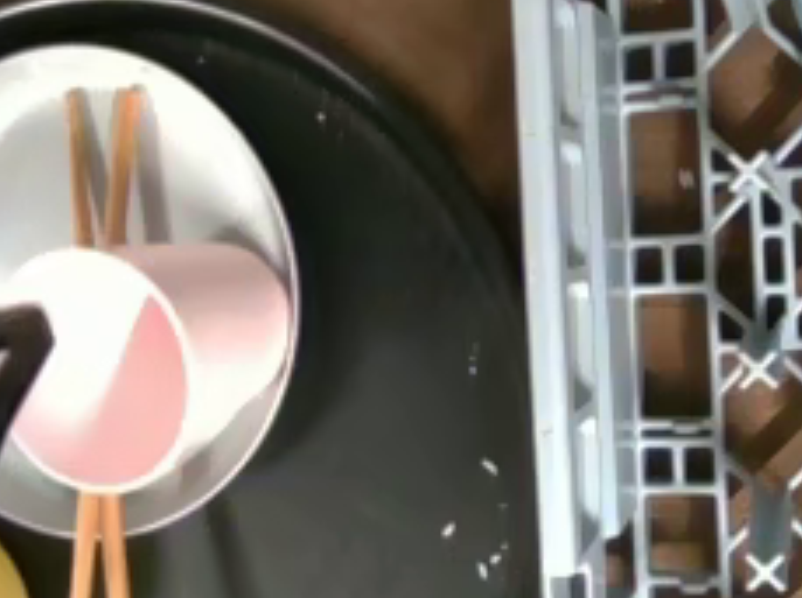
In this gripper camera view, is the pink cup narrow enough to fit between fingers that open to 51 millimetres?
no
Which side of the image should the pink cup move toward to become horizontally centred?
right
